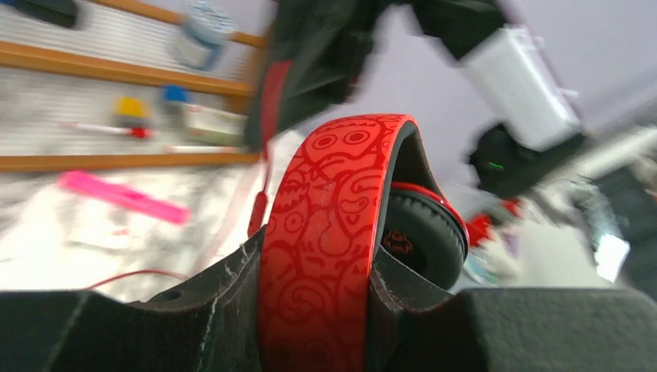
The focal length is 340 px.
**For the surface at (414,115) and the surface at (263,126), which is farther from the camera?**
the surface at (414,115)

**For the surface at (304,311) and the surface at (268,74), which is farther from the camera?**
the surface at (268,74)

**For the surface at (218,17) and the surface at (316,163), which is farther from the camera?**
the surface at (218,17)

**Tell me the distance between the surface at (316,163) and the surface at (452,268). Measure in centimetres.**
13.4 centimeters

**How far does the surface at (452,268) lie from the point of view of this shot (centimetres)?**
20.5 centimeters

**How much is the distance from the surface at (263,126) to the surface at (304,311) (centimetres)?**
11.4 centimeters

